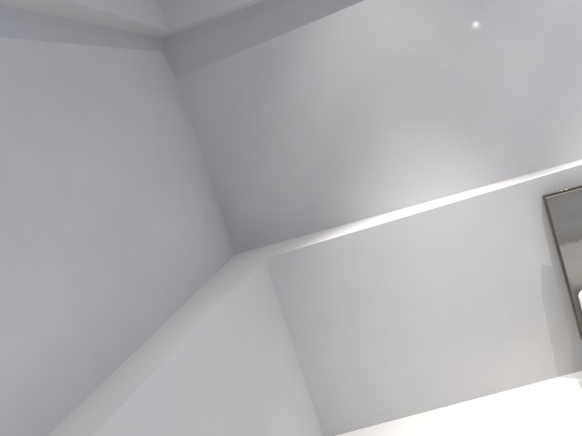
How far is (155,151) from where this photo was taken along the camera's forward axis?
95.8 inches

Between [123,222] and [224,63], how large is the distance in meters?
1.10

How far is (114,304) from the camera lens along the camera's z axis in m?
1.86

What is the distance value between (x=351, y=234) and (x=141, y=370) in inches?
47.5

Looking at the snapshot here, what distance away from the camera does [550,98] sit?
2.57 metres

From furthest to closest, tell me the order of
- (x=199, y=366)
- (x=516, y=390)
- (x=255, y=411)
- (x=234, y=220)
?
(x=234, y=220) → (x=516, y=390) → (x=255, y=411) → (x=199, y=366)

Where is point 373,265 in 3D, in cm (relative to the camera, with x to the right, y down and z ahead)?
(36, 21, 264)

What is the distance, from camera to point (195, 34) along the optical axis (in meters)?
2.81

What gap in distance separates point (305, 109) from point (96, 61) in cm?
99

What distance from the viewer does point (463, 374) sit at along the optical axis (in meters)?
2.70

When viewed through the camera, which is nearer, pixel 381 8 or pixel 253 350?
pixel 253 350

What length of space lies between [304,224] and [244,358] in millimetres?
872

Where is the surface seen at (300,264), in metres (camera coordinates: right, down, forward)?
(0.04, 0.21, 2.67)

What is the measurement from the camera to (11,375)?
1393 millimetres

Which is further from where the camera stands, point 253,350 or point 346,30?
point 346,30

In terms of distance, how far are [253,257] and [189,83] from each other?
0.89 m

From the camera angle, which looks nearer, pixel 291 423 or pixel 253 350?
pixel 253 350

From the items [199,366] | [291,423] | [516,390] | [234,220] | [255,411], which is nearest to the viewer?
[199,366]

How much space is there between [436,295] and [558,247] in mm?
550

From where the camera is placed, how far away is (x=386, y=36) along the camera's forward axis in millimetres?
2647

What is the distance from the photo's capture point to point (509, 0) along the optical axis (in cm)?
252

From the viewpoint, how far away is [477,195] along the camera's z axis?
2.56m

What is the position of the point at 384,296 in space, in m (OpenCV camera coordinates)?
(0.42, 0.35, 2.66)
